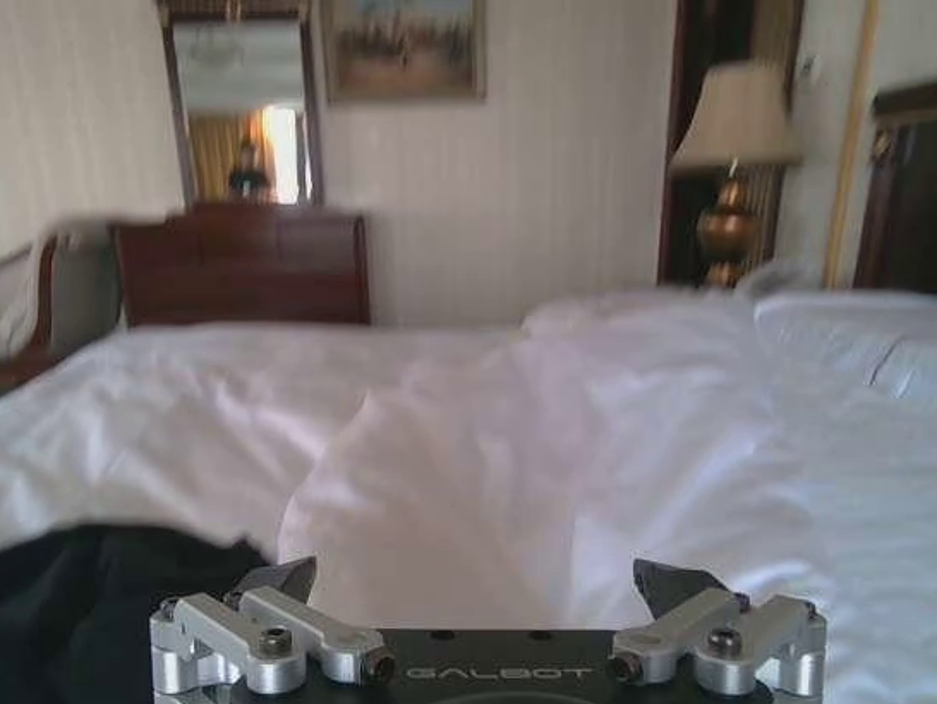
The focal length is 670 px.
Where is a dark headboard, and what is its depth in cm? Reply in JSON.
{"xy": [239, 261], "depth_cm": 311.8}
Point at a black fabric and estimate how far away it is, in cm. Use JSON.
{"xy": [26, 648], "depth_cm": 45.5}
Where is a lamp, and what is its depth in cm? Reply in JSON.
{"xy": [738, 129], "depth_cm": 218.5}
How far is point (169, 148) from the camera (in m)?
3.387
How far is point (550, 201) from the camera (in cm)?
357.1
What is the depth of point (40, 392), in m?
1.279
